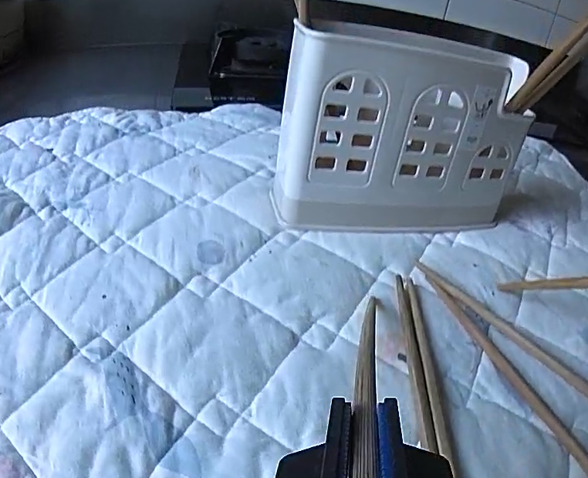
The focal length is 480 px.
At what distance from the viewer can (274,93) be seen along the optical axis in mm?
693

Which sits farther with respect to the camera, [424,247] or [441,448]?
[424,247]

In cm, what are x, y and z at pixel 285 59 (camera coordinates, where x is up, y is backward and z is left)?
(30.1, -76.2, 2.1)

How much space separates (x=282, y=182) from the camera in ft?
1.155

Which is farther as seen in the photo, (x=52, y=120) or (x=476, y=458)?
(x=52, y=120)

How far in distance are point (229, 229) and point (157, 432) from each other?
0.171 metres

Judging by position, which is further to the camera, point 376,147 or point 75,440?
point 376,147

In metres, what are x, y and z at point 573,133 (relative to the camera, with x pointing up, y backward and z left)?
(0.226, -0.812, -0.542)

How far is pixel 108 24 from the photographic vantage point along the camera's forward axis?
903 mm

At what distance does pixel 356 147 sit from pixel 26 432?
10.47 inches

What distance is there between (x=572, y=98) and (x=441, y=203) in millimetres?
855

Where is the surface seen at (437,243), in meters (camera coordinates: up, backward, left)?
(-0.003, -0.360, -0.112)

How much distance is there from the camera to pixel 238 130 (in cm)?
49.8

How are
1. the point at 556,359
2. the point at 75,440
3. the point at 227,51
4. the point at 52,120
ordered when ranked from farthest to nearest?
1. the point at 227,51
2. the point at 52,120
3. the point at 556,359
4. the point at 75,440

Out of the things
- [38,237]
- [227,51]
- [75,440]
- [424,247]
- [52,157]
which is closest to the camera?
[75,440]

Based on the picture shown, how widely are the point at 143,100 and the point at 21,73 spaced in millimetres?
337

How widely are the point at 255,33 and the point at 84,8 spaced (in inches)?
15.53

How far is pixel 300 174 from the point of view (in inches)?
13.13

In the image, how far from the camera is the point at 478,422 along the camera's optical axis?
0.718ft

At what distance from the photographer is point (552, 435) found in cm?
21.2

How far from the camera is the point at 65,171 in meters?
0.397

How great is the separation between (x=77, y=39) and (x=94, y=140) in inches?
24.66

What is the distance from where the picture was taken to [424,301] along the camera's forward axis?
11.68 inches
